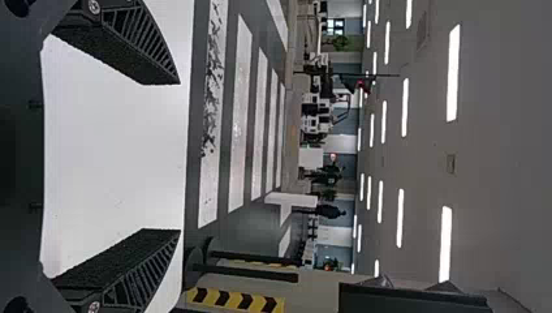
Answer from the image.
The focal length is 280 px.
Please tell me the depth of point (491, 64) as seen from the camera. Roughly 2.933 meters.
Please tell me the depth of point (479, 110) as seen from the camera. Roughly 3.116 meters.
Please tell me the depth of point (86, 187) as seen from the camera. Roughly 0.398 meters.
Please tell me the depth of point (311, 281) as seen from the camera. Roughly 2.606 meters.
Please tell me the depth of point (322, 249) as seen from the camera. Roughly 12.934 meters.
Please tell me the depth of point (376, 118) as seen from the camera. Roughly 9.565 meters.
